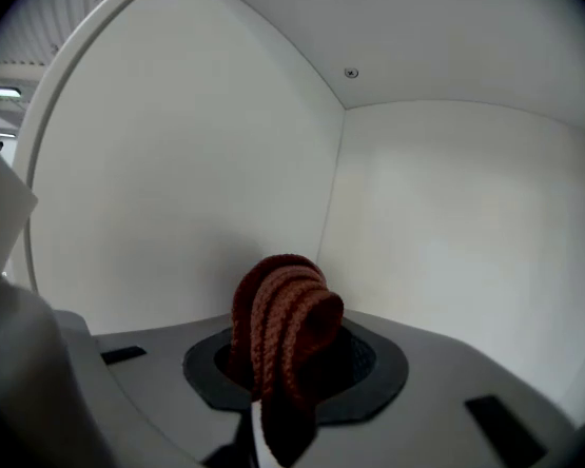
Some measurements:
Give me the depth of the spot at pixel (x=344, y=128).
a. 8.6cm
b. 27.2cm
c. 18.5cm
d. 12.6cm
c. 18.5cm

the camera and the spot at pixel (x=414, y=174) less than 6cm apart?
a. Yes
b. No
b. No

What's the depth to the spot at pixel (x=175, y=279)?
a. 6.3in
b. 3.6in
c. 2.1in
b. 3.6in

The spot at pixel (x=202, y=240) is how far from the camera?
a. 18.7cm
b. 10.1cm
b. 10.1cm

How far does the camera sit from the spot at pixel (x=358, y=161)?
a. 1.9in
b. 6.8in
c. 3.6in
b. 6.8in

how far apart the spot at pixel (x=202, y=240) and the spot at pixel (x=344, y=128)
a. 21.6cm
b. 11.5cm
a. 21.6cm

